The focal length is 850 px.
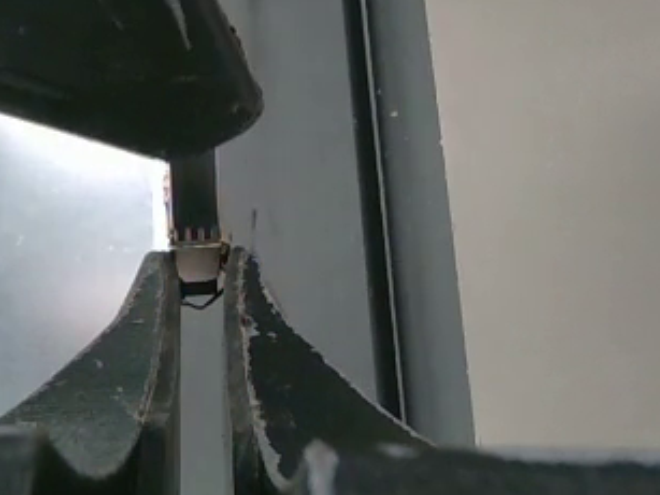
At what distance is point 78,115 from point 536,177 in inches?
10.87

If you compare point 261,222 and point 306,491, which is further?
point 261,222

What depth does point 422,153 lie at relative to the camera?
1.233 feet

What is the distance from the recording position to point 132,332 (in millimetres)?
103

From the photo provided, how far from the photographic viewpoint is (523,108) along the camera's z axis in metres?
0.348

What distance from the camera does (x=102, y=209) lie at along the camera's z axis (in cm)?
48.1

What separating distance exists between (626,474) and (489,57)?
1.111 ft

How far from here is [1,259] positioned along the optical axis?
53.2cm

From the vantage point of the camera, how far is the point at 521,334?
34.1 cm

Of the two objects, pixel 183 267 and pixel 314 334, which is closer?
pixel 183 267

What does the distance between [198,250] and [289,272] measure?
26.5 cm

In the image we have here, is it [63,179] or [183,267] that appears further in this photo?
[63,179]

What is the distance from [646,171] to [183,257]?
23.2 centimetres

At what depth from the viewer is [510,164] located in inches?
13.74

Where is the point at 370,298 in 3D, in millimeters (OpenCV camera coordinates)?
(17, 21, 376)

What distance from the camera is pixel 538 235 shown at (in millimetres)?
340

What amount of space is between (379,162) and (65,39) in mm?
312

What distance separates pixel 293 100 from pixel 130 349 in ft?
1.062

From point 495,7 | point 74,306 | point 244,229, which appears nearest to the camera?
point 495,7

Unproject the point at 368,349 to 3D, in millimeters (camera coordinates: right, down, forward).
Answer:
(16, 43, 374)

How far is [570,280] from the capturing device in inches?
13.05

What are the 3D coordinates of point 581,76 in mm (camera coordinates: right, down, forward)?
(97, -67, 335)

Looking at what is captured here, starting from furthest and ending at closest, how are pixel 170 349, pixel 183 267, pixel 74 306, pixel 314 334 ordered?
pixel 74 306
pixel 314 334
pixel 183 267
pixel 170 349
